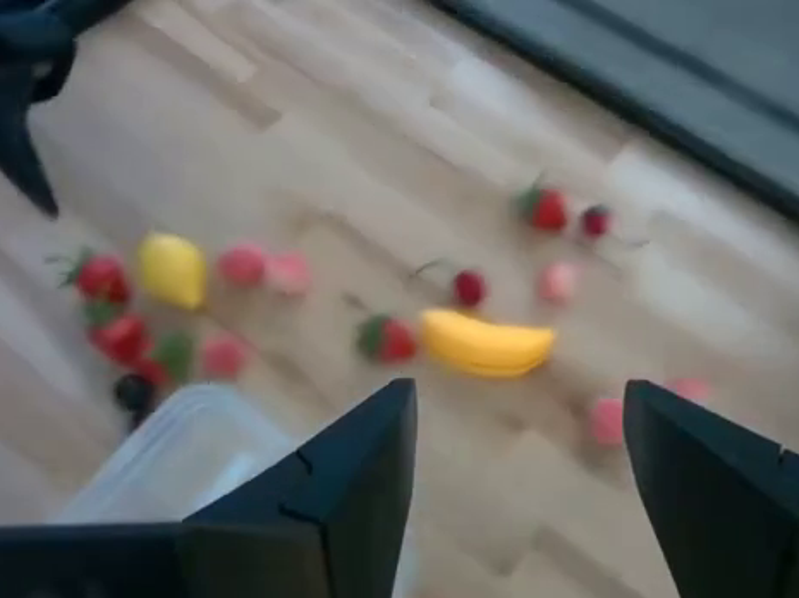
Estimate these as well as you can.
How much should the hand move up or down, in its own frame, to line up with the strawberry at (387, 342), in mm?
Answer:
97 millimeters down
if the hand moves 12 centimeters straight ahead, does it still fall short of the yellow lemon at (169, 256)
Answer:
yep
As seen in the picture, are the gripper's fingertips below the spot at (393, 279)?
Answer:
yep
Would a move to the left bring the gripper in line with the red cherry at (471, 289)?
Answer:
yep
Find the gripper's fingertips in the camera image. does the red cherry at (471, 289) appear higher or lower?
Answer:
higher
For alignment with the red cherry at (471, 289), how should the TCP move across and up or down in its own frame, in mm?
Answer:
18 millimeters left / 73 millimeters down
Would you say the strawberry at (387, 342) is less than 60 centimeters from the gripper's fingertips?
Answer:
yep
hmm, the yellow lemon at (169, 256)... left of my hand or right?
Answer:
left
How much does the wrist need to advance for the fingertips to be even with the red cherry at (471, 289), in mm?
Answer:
about 286 millimeters
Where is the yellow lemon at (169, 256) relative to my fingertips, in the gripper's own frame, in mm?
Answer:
225 millimeters left / 46 millimeters down / 274 millimeters forward
